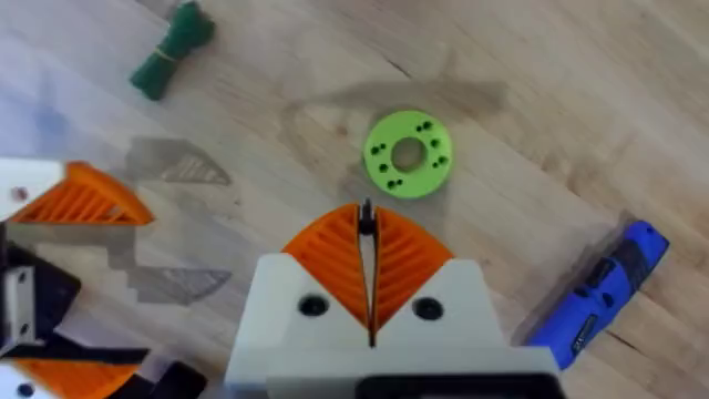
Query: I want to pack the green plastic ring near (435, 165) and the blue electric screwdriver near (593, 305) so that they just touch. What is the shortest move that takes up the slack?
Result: About 7.6 in.
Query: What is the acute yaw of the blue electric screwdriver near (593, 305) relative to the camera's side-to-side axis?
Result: About 53°.
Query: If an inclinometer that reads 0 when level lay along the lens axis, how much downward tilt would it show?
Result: About 75°.
